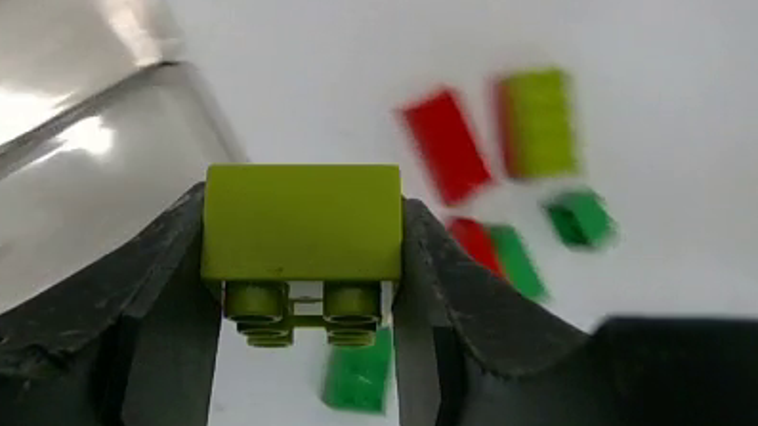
The span of the yellow-green lego at column 535, row 98 from edge to edge is 4.0 cm.
Measured across, the yellow-green brick at column 281, row 222 comes to 1.9 cm.
Side to side, the width of the small green lego at column 577, row 213 is about 3.1 cm.
